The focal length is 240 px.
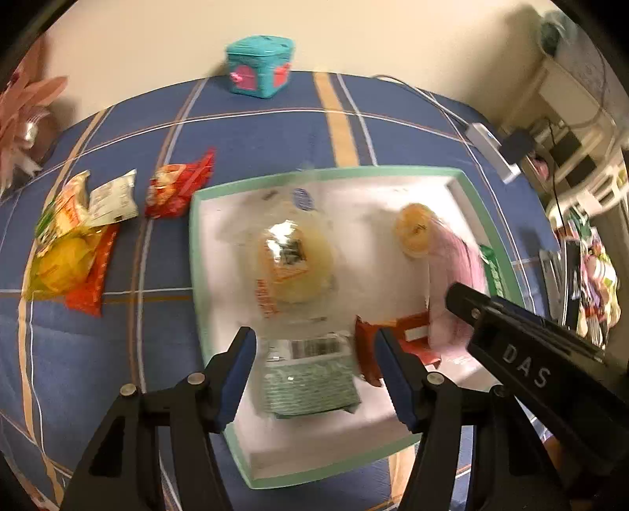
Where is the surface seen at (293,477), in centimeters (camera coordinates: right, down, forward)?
(-1.4, 14.2, 12.0)

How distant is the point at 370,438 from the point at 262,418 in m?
0.085

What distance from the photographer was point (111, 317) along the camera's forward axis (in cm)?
15.6

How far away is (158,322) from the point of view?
163 mm

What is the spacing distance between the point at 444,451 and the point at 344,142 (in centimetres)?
28.5

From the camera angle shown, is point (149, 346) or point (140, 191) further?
point (140, 191)

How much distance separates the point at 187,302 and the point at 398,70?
0.512 m

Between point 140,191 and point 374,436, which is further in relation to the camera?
point 140,191

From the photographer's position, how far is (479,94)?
13.66 inches

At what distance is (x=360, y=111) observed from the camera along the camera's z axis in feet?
0.921

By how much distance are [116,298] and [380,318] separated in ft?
0.762

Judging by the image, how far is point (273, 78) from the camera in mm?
248

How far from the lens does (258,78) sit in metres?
0.240

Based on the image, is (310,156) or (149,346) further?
(310,156)

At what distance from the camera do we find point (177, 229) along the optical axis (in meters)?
0.192

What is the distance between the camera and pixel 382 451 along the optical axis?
0.132 metres

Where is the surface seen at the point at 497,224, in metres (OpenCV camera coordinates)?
(0.247, -0.062, 0.251)
